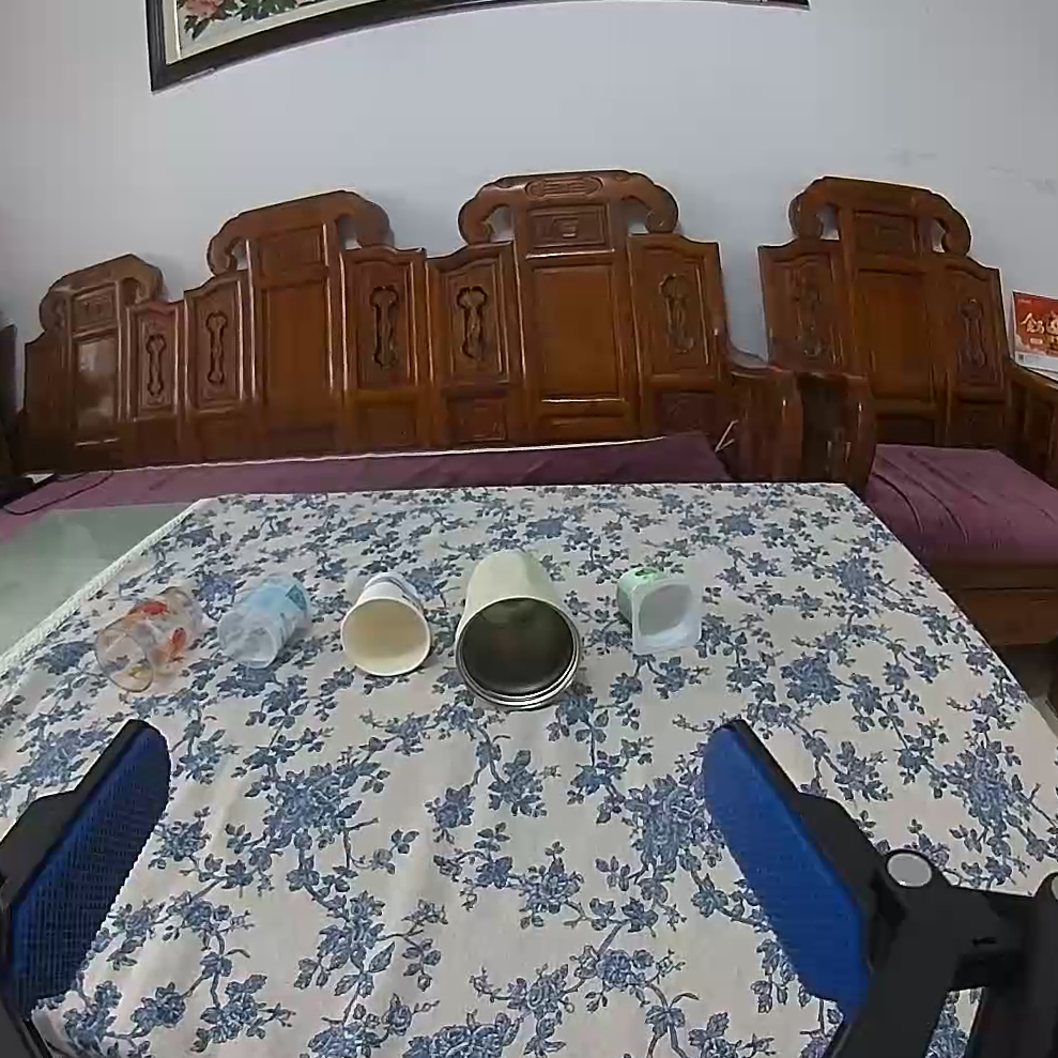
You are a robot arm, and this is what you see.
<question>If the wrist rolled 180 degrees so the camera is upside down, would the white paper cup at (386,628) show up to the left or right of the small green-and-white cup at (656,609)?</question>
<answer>right</answer>
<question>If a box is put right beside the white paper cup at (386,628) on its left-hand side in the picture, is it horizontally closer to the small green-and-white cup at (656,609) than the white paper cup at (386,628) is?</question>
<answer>no</answer>
